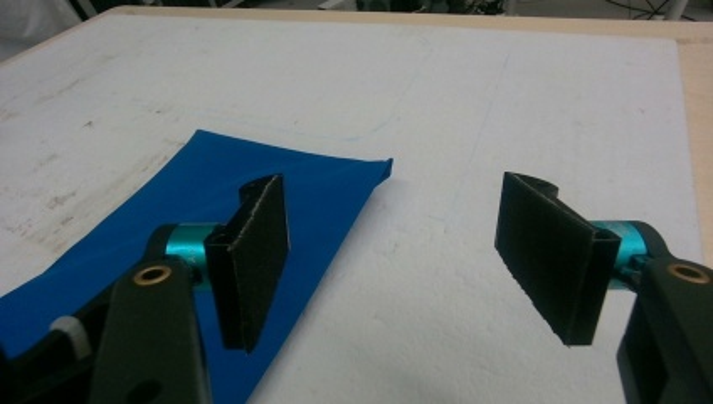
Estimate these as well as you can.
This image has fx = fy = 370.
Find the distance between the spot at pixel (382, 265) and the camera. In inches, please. ~8.0 inches
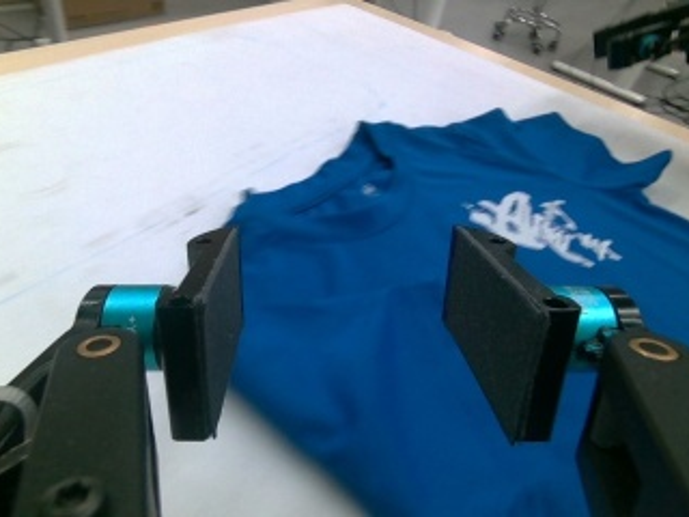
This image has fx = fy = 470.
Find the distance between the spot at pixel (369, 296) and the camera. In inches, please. ~9.3 inches
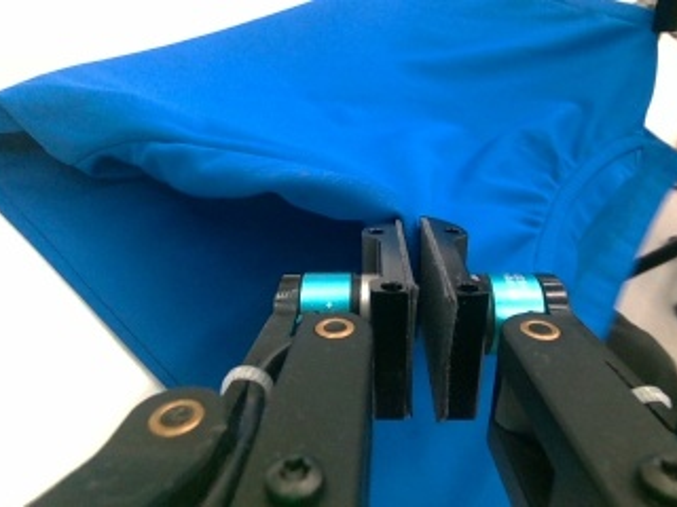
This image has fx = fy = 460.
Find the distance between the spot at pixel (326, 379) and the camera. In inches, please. ~2.5 inches
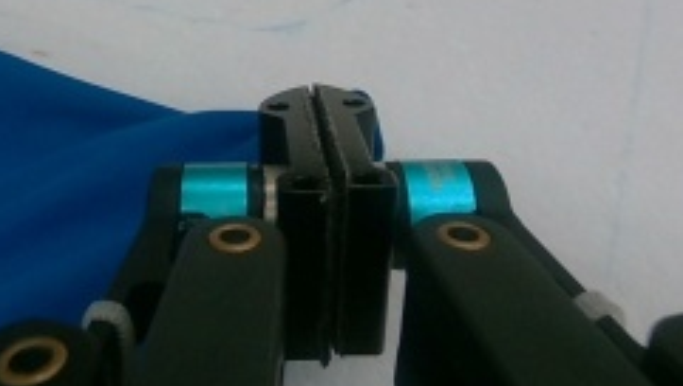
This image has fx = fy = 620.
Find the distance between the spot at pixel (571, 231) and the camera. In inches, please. ~5.6 inches
